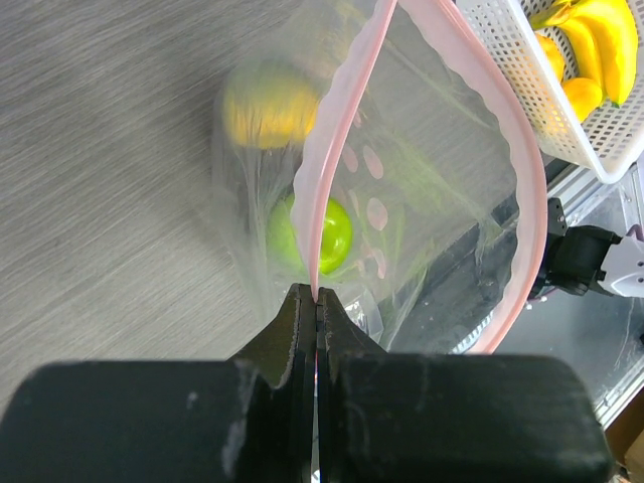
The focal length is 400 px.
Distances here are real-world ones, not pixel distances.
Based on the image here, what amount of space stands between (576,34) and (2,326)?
0.747 metres

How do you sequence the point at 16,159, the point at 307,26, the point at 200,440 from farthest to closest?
the point at 307,26 → the point at 16,159 → the point at 200,440

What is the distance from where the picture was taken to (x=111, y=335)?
385 mm

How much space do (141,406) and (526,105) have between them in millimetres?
598

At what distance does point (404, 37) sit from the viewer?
1.499 feet

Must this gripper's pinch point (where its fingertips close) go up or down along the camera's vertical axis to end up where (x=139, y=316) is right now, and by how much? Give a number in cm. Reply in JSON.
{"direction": "down", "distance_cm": 5.5}

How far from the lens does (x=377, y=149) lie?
472mm

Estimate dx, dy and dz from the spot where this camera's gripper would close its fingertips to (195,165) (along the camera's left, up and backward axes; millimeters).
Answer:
(122, 95, -239)

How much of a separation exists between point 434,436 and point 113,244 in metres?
0.398

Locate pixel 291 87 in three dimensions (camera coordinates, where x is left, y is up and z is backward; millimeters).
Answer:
(33, 164, -413)

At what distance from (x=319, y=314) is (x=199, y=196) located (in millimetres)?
315

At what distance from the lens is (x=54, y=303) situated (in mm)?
359

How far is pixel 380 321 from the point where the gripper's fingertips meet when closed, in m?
0.395

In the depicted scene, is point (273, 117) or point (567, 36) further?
point (567, 36)

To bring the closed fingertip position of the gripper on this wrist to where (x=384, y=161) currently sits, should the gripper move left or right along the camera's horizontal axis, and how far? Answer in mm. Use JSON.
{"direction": "right", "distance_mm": 78}

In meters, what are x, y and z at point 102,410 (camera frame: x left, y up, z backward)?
(0.018, -0.013, -0.031)

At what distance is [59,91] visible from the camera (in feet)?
1.084

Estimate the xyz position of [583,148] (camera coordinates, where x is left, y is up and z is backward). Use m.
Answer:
(-0.324, 0.119, -0.487)

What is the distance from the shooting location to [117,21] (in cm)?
33.8

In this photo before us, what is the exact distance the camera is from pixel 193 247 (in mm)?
402

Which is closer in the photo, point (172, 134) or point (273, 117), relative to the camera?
point (172, 134)

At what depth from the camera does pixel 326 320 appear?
4.21 inches

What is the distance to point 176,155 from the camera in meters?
0.379

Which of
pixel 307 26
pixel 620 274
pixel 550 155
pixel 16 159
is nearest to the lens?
pixel 16 159

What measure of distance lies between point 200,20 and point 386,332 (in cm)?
42.0

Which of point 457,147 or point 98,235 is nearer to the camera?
point 98,235

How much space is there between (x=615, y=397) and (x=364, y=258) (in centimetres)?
74.4
